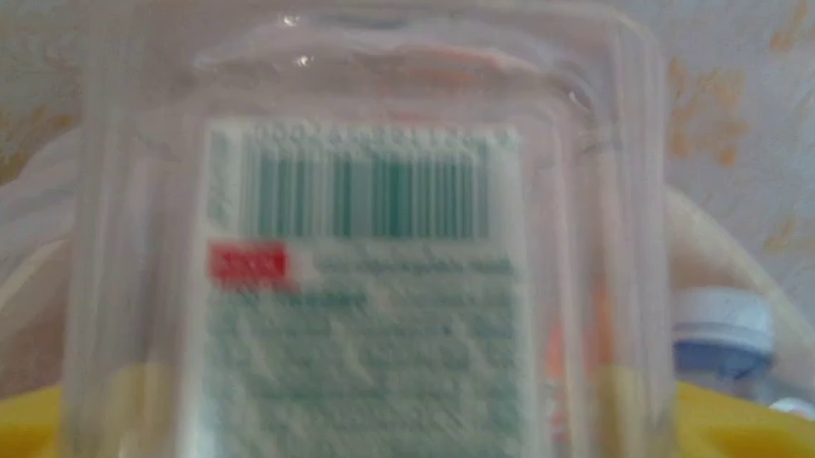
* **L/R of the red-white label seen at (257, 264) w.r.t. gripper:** left
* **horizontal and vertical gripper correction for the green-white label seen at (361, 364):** 0 centimetres to the left / 3 centimetres up
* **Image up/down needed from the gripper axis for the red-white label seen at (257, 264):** up
